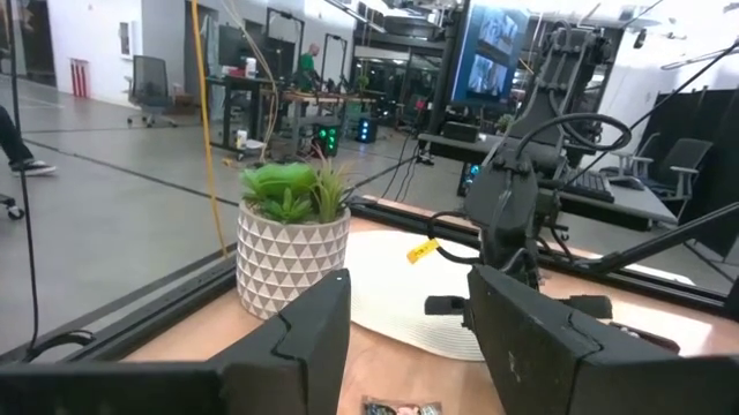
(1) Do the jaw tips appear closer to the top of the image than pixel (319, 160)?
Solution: No.
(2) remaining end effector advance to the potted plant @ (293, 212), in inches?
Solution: About 11.0 in, forward only.
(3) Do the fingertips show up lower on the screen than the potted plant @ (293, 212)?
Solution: Yes.
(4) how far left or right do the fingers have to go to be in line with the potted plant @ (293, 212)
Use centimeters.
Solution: Around 9.5 cm to the left.
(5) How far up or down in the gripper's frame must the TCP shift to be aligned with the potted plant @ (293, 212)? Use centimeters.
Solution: Go 8.1 cm down.
